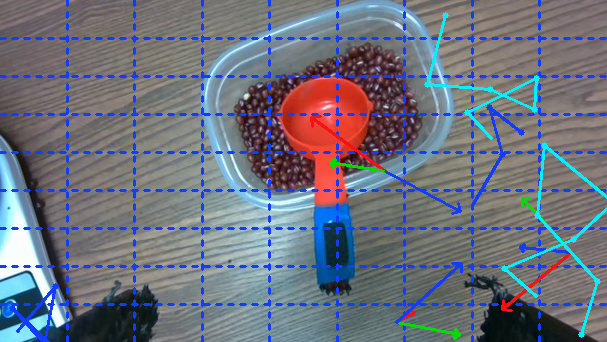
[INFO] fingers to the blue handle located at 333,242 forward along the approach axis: 95 mm
